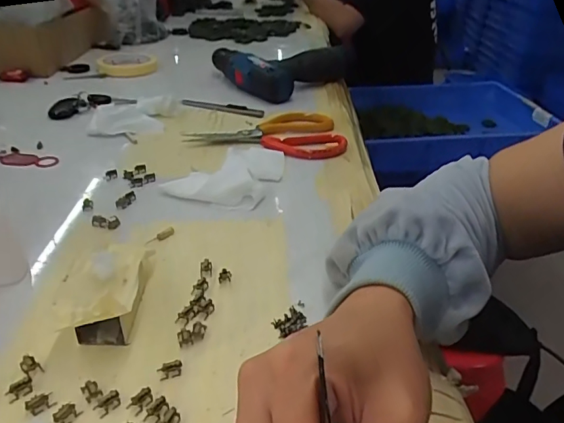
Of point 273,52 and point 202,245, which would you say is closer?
point 202,245

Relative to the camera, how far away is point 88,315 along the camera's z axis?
27.7cm

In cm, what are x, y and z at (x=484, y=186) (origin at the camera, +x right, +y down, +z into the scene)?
(16.1, -2.0, 38.2)

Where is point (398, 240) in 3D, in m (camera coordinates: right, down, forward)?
(0.072, 0.018, 0.298)

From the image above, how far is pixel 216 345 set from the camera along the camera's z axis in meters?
0.31

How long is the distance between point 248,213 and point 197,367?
0.18 m

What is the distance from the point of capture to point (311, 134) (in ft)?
1.98

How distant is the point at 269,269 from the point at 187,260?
6.8 cm

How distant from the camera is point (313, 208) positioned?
46.4 cm

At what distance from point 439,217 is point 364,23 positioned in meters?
1.07

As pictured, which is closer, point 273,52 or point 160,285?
point 160,285

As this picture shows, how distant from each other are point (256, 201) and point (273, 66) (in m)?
0.33

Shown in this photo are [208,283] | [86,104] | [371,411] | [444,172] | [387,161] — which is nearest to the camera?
[371,411]

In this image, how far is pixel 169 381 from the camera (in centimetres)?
28.7

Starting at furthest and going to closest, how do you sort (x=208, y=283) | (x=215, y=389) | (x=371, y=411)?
(x=208, y=283) > (x=215, y=389) > (x=371, y=411)

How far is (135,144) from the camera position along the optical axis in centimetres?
57.4

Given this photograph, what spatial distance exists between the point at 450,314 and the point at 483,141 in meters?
0.91

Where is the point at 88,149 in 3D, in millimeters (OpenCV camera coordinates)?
(-228, -73, 568)

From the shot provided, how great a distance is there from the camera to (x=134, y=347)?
1.008 feet

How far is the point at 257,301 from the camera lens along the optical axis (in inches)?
13.83

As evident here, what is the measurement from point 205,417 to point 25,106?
2.273 feet

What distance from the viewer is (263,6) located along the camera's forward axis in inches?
54.20

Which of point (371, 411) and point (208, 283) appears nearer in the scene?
point (371, 411)
